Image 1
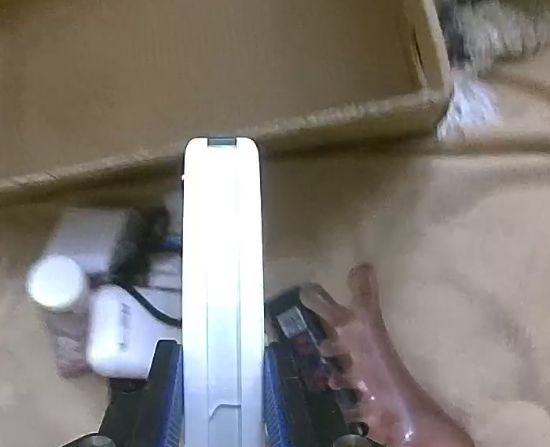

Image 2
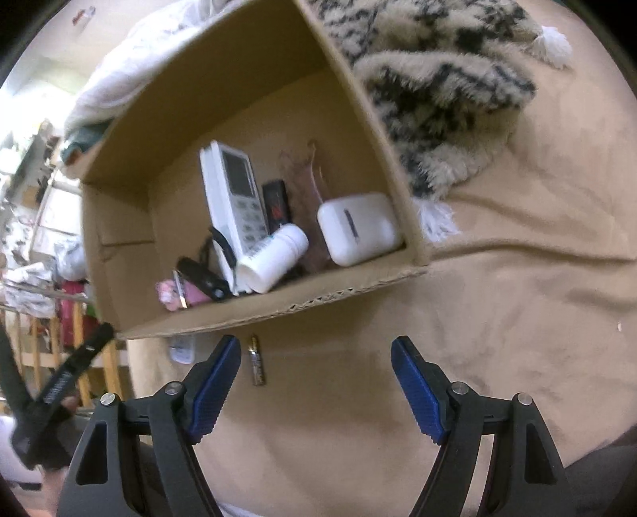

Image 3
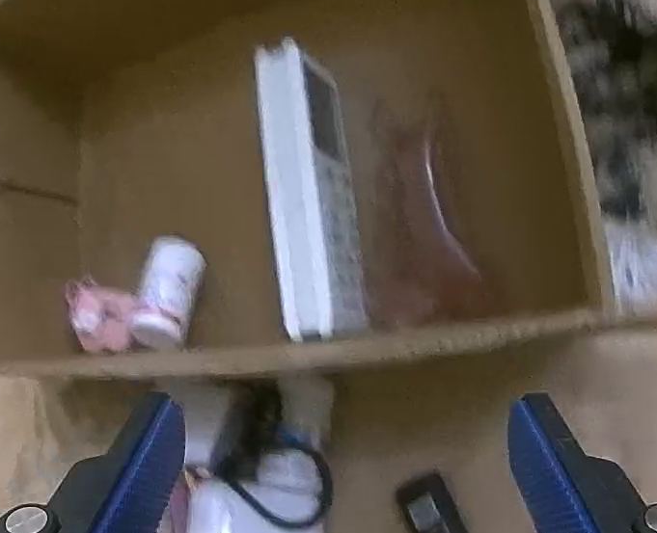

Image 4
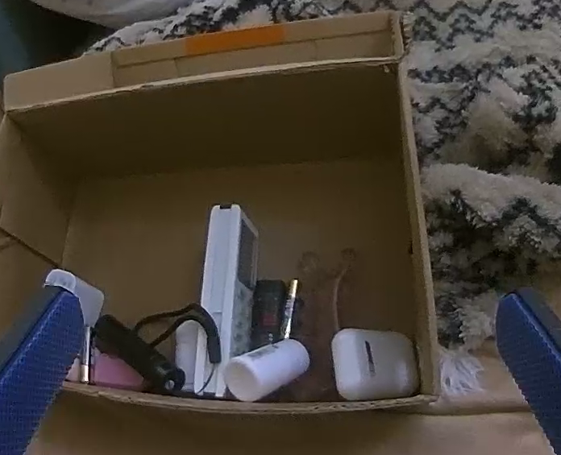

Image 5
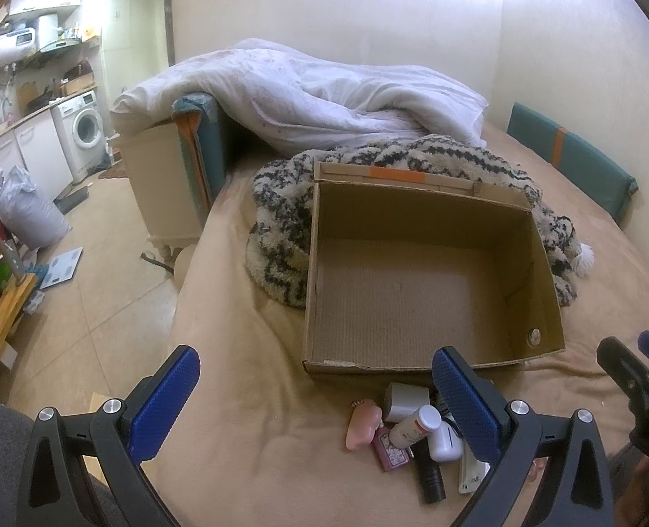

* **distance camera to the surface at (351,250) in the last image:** 368 mm
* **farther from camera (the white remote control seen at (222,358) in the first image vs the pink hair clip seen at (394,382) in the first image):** The pink hair clip
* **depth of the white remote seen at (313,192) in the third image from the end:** 231 mm
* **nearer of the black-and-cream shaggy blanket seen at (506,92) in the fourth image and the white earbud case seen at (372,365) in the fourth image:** The white earbud case
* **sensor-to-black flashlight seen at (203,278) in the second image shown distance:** 196 mm
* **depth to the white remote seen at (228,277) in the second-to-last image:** 301 mm
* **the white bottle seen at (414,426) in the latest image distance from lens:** 203 mm
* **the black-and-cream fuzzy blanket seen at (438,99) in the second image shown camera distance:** 112 mm
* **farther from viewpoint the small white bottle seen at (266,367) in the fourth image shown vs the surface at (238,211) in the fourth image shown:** The surface at (238,211) in the fourth image shown
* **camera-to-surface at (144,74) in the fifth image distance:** 2255 mm
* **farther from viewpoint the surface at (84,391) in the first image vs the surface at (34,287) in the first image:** The surface at (84,391) in the first image
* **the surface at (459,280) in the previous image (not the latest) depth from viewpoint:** 309 mm
